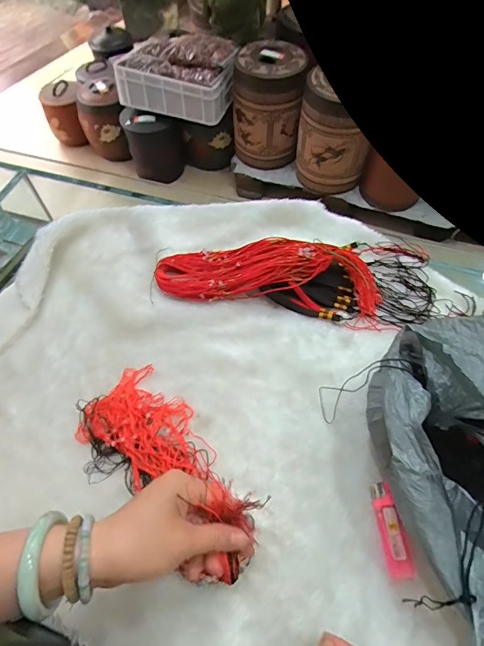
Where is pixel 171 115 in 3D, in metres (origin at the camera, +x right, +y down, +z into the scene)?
(-0.314, -0.922, 1.711)

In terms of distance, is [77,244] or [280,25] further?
[280,25]

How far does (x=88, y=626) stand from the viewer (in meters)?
0.330

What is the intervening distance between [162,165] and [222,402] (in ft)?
5.789

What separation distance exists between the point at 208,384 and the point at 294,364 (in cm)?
10.3

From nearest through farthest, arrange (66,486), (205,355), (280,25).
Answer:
1. (66,486)
2. (205,355)
3. (280,25)

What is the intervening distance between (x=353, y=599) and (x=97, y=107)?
2119 millimetres

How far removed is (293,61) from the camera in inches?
57.27

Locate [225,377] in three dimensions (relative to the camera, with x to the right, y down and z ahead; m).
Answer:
(-0.019, 0.062, 0.443)

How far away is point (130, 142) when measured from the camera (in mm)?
1854

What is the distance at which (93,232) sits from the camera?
0.549 m

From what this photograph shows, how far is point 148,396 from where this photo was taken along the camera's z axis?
0.426m

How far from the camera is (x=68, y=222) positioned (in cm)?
53.8

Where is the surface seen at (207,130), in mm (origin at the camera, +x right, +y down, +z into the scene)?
(-162, -892, 1787)

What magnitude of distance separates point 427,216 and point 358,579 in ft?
5.172

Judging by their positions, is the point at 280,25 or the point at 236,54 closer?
the point at 236,54

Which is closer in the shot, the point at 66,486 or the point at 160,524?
the point at 160,524

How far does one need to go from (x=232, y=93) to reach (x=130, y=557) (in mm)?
1774

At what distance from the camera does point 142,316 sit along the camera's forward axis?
48.0cm

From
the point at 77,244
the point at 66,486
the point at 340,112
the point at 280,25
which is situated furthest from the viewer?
the point at 280,25

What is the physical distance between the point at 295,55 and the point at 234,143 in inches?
17.53

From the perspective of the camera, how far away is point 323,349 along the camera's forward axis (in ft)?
1.513

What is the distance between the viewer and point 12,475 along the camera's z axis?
15.51 inches
